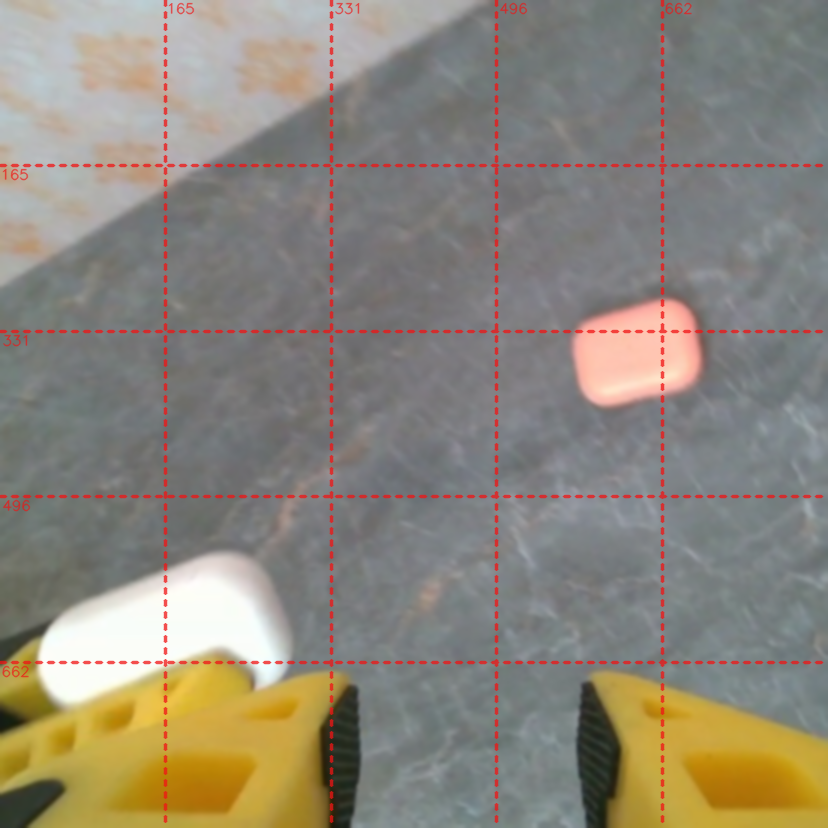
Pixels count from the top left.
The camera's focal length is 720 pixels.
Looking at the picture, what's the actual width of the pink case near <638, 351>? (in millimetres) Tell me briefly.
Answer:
Around 60 mm across.
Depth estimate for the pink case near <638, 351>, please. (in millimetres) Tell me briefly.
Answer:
The pink case near <638, 351> sits about 340 mm away.
